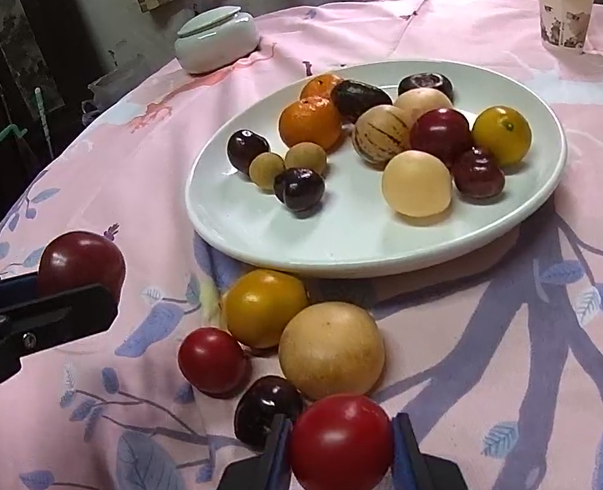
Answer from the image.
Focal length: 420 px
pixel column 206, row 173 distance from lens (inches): 12
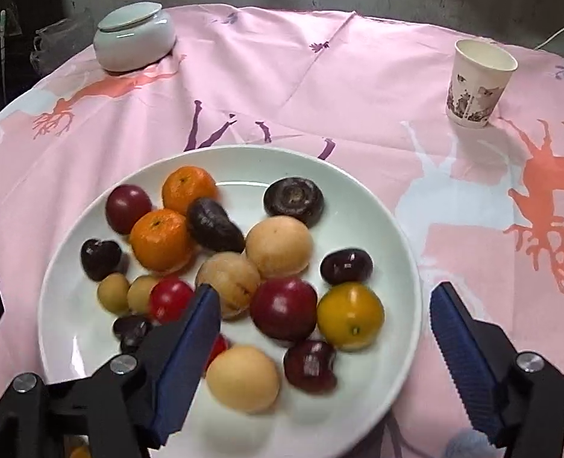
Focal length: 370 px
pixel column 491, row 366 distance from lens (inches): 3
